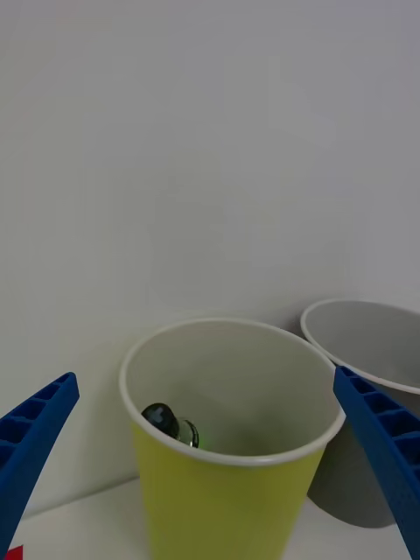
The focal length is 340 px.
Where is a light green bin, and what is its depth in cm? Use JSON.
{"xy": [219, 499], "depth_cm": 26.4}
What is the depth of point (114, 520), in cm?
40.5
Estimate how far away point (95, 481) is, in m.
0.442
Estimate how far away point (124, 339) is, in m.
0.381
